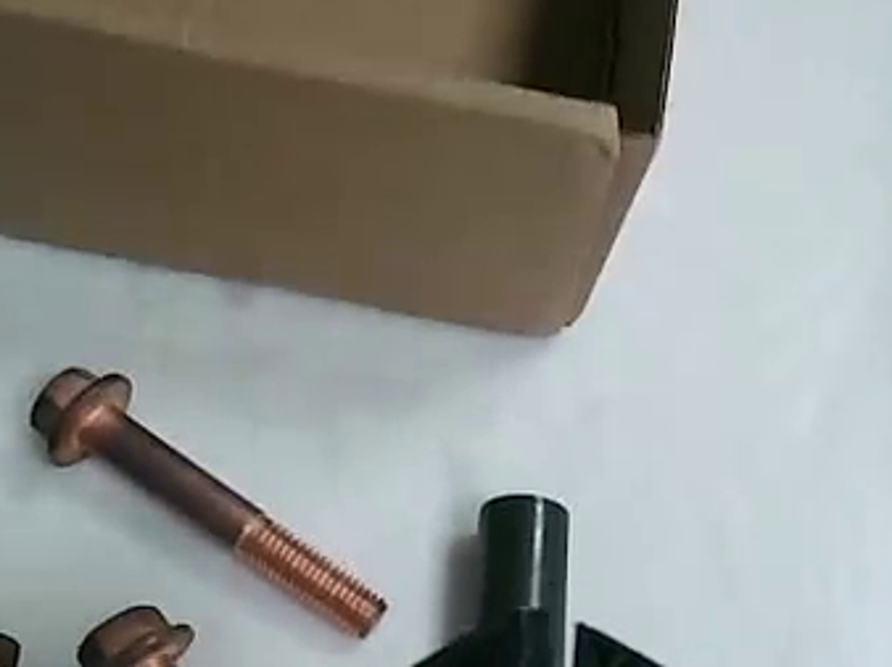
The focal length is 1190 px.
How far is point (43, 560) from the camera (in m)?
0.221
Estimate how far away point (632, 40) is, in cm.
27.1
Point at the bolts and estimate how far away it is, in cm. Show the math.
Pixel: (212, 502)
Opposite edges: (44, 392), (362, 580)
Apparent span = sqrt((362 - 44)**2 + (580 - 392)**2) = 369 px
Actual span ~ 6.7 cm
Distance from the camera = focal length * actual span / apparent span = 1190 * 6.7 / 369 = 21.6 cm
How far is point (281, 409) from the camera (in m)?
0.245
